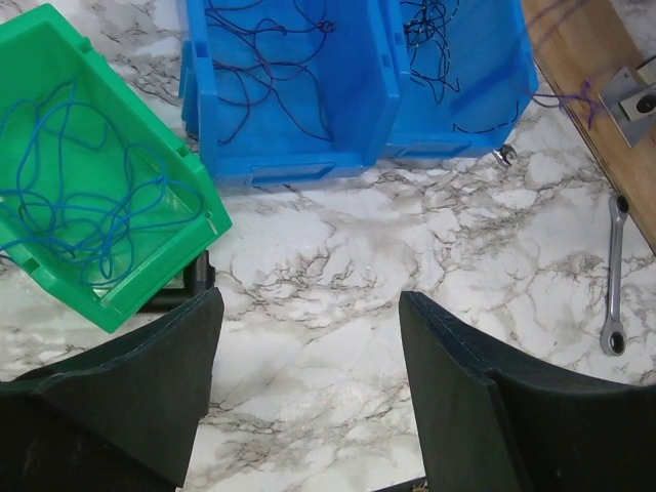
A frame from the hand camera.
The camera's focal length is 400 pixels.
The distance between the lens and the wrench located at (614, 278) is 21 in.
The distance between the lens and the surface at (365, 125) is 14 in.
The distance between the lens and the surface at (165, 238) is 13 in.
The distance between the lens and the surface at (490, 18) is 16 in.
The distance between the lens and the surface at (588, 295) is 21 in.
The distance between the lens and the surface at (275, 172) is 13 in.
